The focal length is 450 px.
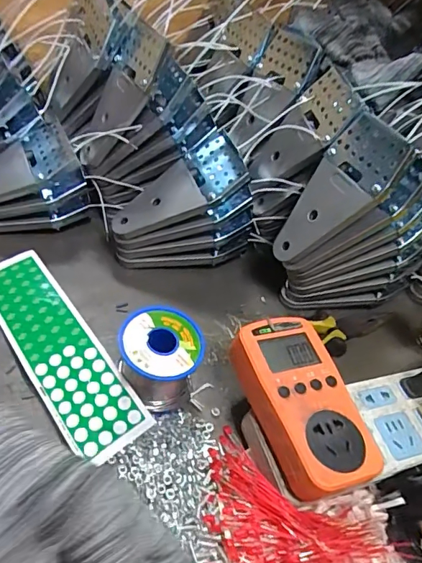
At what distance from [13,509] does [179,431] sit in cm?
18.4

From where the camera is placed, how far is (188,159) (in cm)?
45.8

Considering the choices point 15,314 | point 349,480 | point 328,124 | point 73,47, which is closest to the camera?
point 349,480

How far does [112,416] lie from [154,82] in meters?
0.288

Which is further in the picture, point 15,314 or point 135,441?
point 15,314

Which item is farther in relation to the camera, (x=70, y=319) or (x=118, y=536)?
(x=70, y=319)

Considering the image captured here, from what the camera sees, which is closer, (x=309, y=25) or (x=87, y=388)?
(x=87, y=388)

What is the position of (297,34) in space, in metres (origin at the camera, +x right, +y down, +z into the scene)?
(0.084, -0.246, 0.468)

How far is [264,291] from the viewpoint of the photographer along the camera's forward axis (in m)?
0.491

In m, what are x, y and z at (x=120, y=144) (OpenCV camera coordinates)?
(-0.088, -0.132, 0.434)

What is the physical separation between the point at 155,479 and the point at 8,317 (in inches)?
7.48

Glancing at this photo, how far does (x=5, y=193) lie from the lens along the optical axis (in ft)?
1.399

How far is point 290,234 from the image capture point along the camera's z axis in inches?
16.76

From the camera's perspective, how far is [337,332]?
0.451 metres

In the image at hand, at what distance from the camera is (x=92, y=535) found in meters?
0.181

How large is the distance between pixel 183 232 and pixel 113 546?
30.9 cm

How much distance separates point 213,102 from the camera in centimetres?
46.6

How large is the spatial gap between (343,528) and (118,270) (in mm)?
303

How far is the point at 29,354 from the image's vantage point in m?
0.359

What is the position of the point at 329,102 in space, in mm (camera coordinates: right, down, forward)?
(107, -164, 431)

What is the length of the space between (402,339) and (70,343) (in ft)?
1.144

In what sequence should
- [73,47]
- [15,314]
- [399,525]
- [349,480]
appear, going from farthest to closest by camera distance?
1. [73,47]
2. [15,314]
3. [399,525]
4. [349,480]

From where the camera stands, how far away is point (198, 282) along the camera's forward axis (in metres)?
0.481
